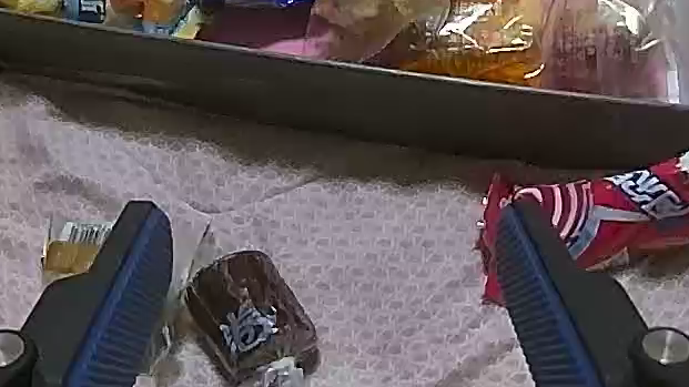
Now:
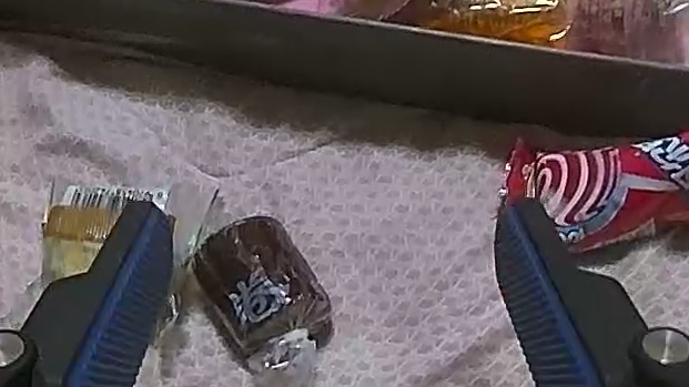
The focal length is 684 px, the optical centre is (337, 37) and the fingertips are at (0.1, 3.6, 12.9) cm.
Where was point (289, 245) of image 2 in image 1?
[276, 278]
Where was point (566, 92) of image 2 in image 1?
[542, 128]
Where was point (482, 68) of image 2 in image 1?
[459, 106]
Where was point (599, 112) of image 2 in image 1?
[575, 146]
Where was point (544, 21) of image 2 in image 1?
[519, 60]
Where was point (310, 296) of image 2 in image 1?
[296, 326]
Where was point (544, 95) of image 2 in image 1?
[520, 132]
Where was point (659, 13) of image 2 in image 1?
[631, 50]
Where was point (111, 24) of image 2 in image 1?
[104, 67]
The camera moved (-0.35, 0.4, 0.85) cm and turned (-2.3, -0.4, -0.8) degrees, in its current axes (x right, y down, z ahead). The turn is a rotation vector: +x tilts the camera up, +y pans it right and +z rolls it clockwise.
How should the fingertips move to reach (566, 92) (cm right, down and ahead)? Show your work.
In image 1: (542, 128)
Lens distortion: too large to triangulate
Estimated depth ≈ 17.4 cm
Right of the camera ≈ 6.1 cm
Down from the camera ≈ 1.5 cm
Offset = (right, down, depth) − fingertips = (6.1, 1.5, 17.4) − (0.1, 3.6, 12.9) = (6.0, -2.1, 4.5) cm
Between the fingers? no
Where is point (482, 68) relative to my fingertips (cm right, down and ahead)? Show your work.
In image 1: (459, 106)
Lens distortion: small
With the camera's turn undone = (459, 106) rotated by (2.3, 0.4, 0.8) degrees = (463, 80)
Disparity in x = 463 − 482 = -19 px
Pixels from centre = 463 − 337 = 126 px
Depth = (focal length × move right − pixels from centre × move ahead) / disparity = (684 × (-0.35) − 126 × 0.85) / (-19) = (-239.4 − 107.1) / (-19) = -346.5 / (-19) = 18.2 cm
Right of the camera = (x − centre x) × depth / focal length = (482 − 337) × 18.2 / 684 = 3.9 cm
Down from the camera = (y − centre y) × depth / focal length = (68 − 37) × 18.2 / 684 = 0.8 cm
Offset = (right, down, depth) − fingertips = (3.9, 0.8, 18.2) − (0.1, 3.6, 12.9) = (3.8, -2.8, 5.3) cm
Between the fingers? no
